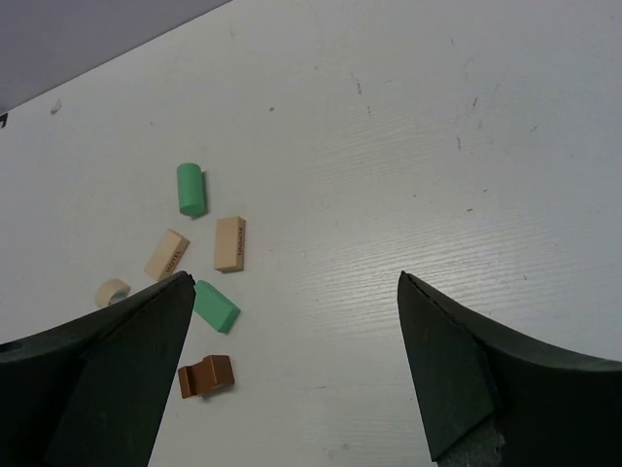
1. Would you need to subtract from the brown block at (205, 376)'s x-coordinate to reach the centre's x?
No.
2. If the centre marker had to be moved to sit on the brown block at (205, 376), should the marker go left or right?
Left.
